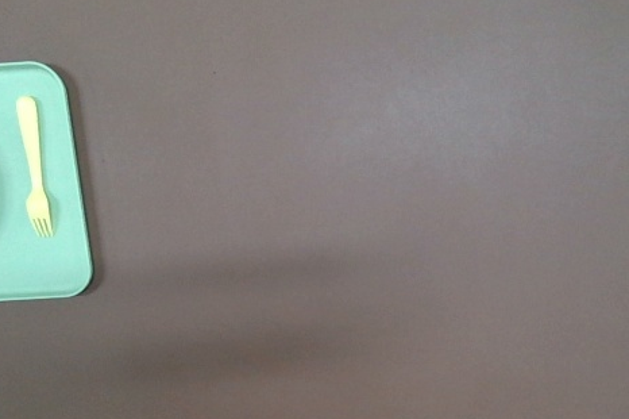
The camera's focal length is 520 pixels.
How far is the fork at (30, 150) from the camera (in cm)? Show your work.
Real span: about 15.7 cm
Endpoints: (23, 96), (41, 235)
Span in pixels = sqrt((41 - 23)^2 + (235 - 96)^2) = 140 px
Distance = focal length * real span / span in pixels = 520 * 15.7 / 140 = 58.3 cm
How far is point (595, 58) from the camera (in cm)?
57.3
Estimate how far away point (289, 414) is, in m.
0.657
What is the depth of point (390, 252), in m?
0.616
